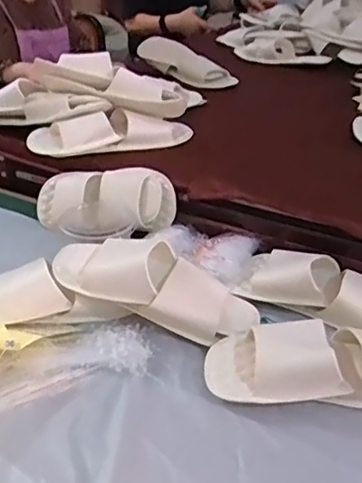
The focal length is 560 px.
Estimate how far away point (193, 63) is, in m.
1.389
